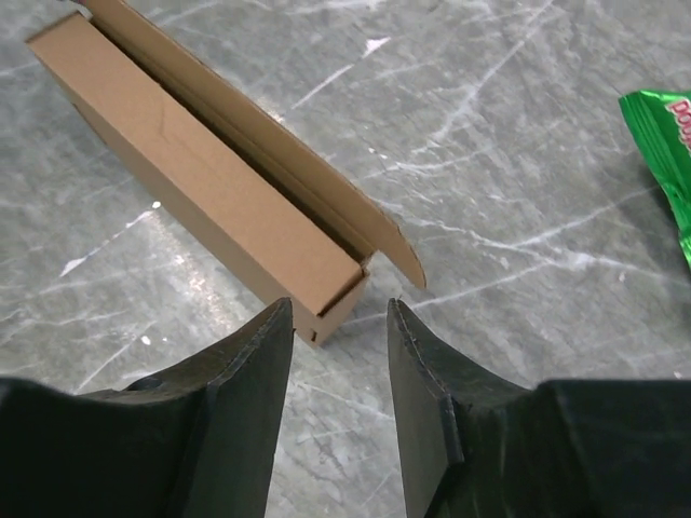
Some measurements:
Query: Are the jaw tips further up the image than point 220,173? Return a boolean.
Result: False.
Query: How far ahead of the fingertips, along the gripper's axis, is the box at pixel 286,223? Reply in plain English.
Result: To be level with the box at pixel 286,223, the gripper must still advance 51 mm.
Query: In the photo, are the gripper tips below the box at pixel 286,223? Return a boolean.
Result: True.
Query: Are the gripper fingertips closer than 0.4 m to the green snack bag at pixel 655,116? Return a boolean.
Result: True
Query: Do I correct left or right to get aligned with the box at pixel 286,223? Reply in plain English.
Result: From the hand's current position, the box at pixel 286,223 is to the left.
